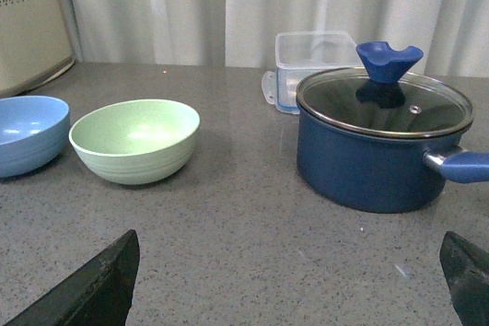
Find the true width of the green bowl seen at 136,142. 4.8 in
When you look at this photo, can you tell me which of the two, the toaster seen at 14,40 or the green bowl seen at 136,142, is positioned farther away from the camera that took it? the toaster
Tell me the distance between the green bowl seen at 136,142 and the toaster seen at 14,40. 12.3 in
